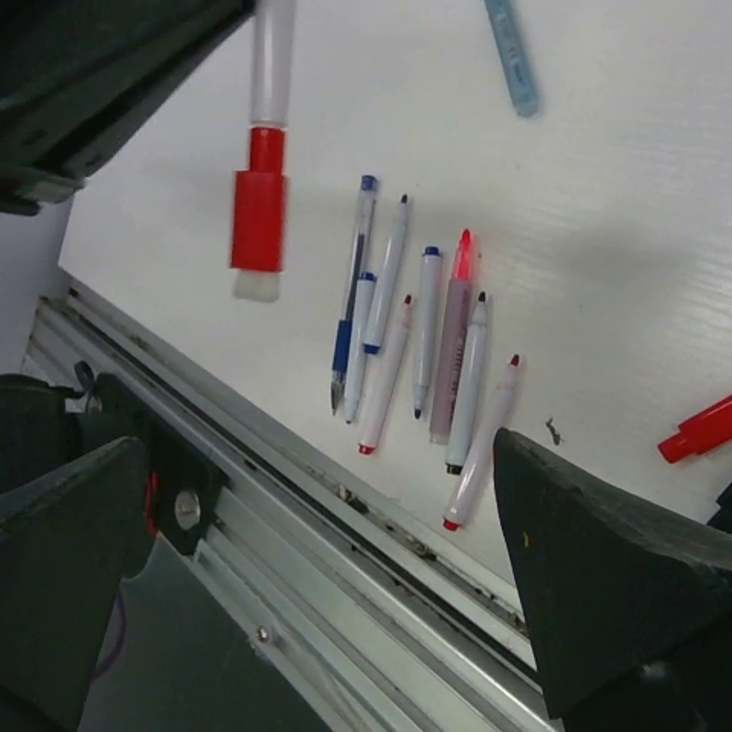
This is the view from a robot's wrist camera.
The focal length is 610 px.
### Euclidean distance, fingertips → the slim white plastic pen barrel @ (462,502) in cm? Roughly is fine. Don't use digits.
sixteen centimetres

### Would you say the red cap @ (260,186) is left or right of the gripper?
left

### What distance along the pointing axis separates the jaws from the red cap @ (260,186) in cm? Roughly is fine. Don't use digits.
four centimetres

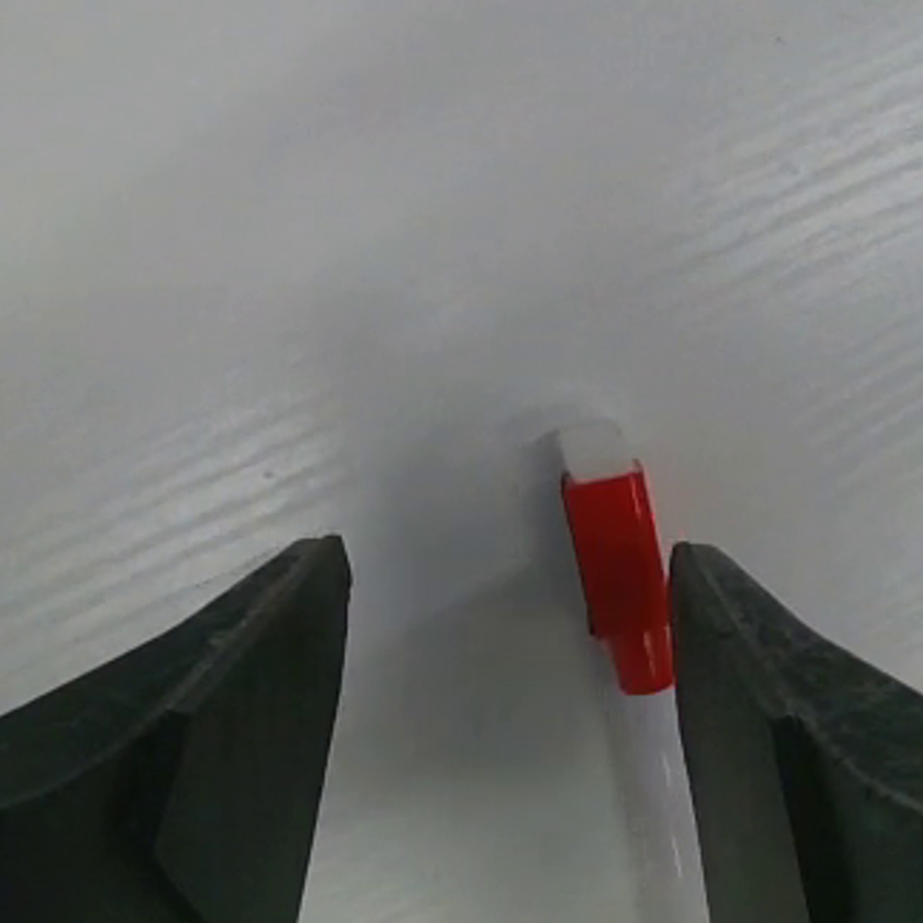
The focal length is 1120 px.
### Euclidean distance, fingertips → the marker @ (608,494) in cm? Roughly is fine. Don't use digits.
two centimetres

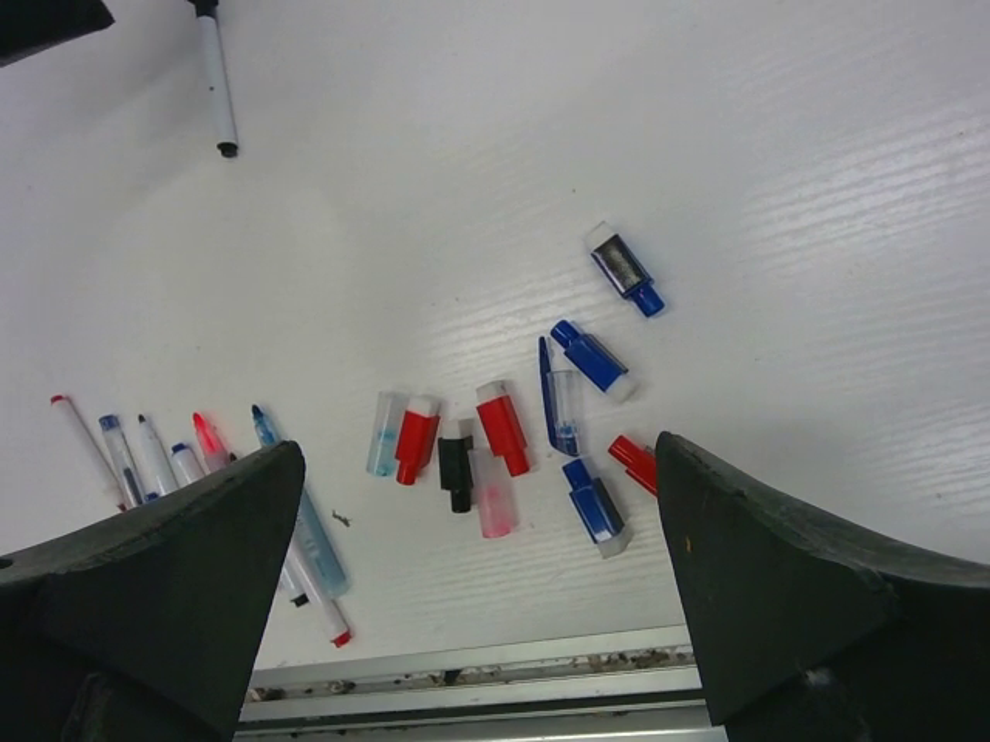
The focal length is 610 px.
### Euclidean distance, fingertips → the blue cap @ (647,300) in cm? Roughly is fine. Don't use digits.
eleven centimetres

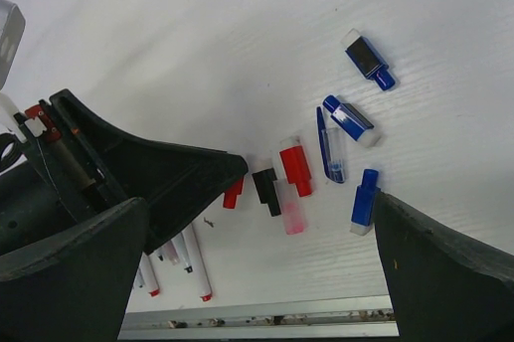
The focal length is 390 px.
### Euclidean distance, fingertips → the slim white plastic pen barrel @ (202,276) in cm? Roughly is fine. Don't use digits.
twenty-one centimetres

